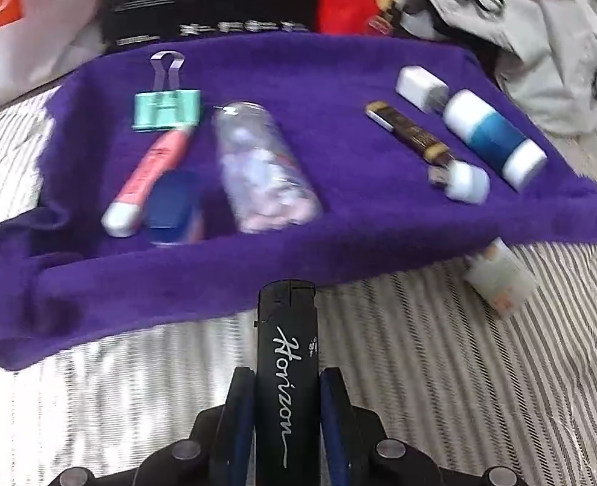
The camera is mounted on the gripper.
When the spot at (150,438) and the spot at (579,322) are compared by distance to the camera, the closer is the spot at (150,438).
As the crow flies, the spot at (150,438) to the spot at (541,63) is 42cm.
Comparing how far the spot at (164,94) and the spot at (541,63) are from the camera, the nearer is the spot at (164,94).
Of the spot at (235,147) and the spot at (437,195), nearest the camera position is the spot at (235,147).
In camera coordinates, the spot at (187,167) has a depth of 21cm.
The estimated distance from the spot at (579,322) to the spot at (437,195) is 12cm.
